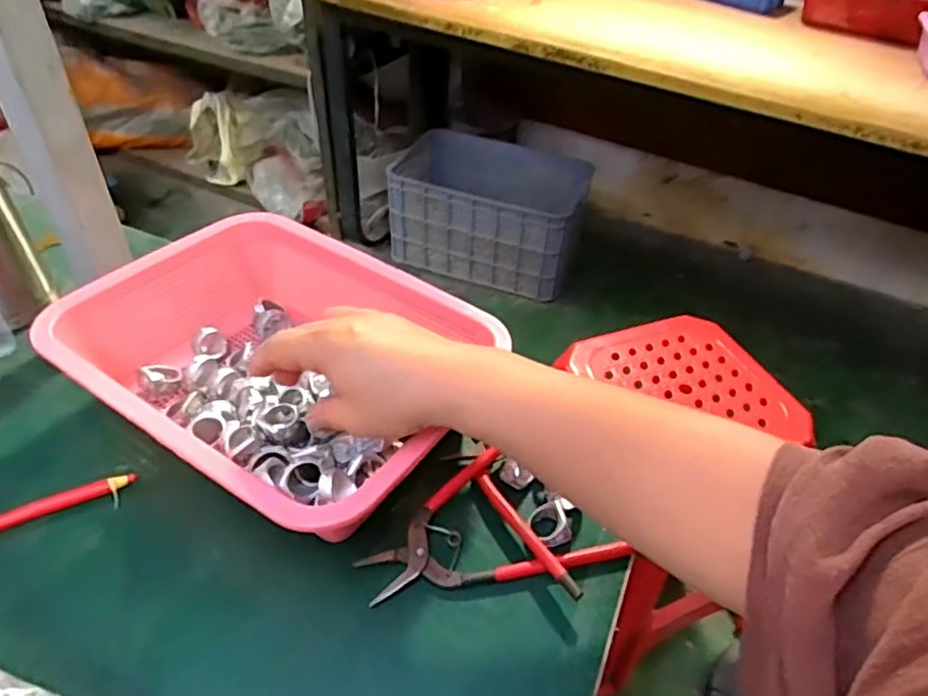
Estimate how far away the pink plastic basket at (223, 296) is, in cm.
42.0
